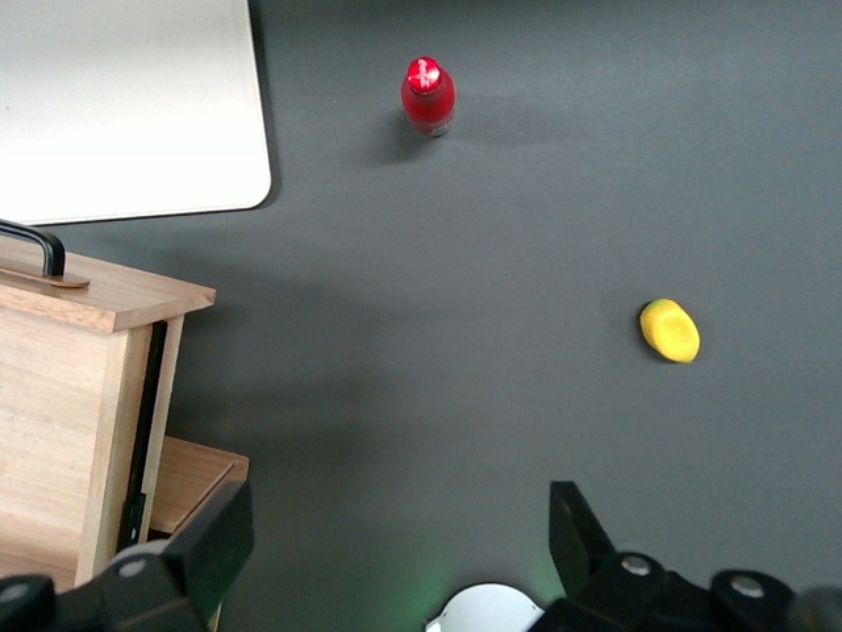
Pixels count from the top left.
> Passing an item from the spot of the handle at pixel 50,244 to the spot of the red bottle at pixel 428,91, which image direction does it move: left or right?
right
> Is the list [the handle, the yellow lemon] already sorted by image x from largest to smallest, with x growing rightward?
no
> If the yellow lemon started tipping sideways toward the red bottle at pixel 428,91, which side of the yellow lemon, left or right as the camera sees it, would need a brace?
left
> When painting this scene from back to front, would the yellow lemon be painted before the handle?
yes
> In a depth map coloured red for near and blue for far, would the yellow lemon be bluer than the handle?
yes
